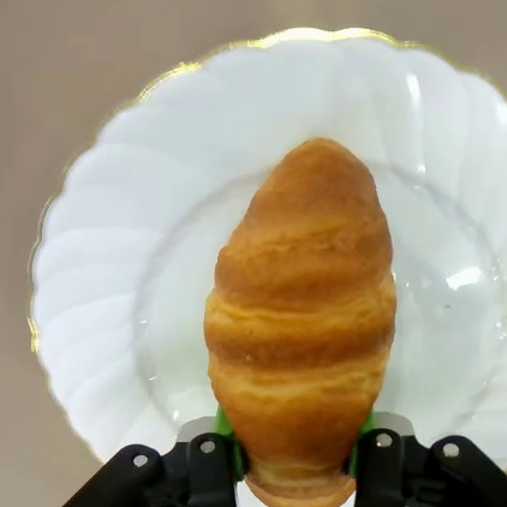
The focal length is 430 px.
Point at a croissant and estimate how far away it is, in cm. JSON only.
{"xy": [299, 326], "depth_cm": 10.9}
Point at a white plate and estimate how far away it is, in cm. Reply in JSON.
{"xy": [491, 194], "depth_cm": 12.7}
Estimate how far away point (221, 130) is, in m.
0.12
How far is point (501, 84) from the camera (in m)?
0.12
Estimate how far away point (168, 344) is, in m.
0.15
